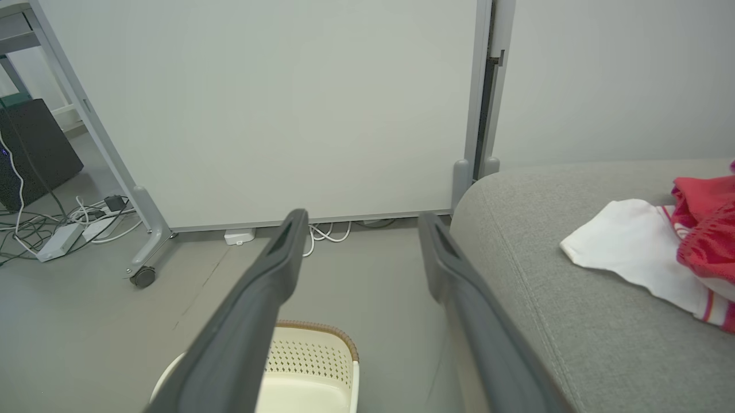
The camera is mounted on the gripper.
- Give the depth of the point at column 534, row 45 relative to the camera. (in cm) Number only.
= 59.1
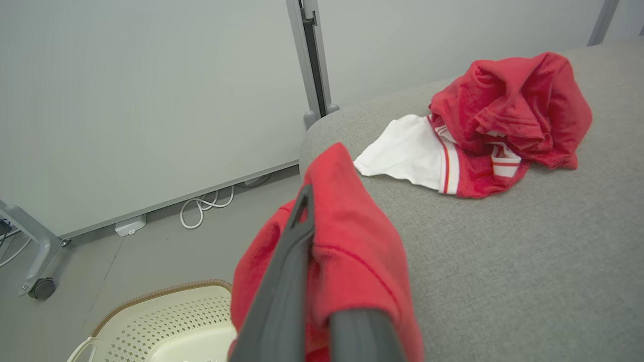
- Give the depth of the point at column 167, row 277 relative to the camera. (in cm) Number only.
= 68.6
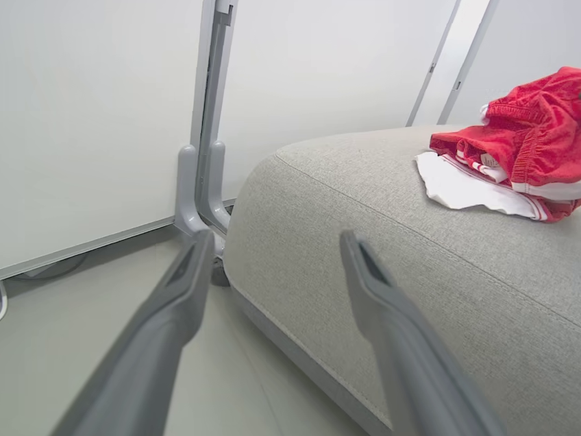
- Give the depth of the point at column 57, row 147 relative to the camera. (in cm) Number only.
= 49.0
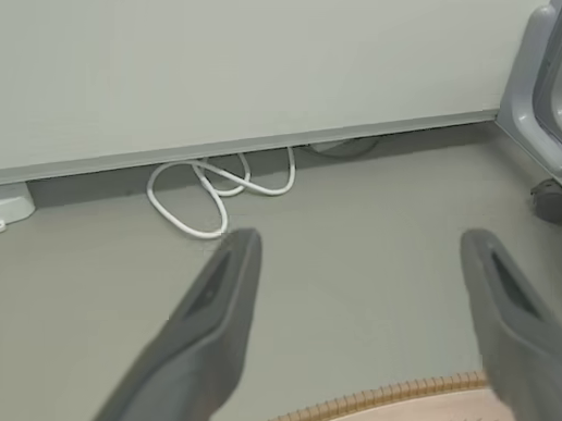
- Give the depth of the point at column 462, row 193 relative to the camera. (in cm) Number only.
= 74.9
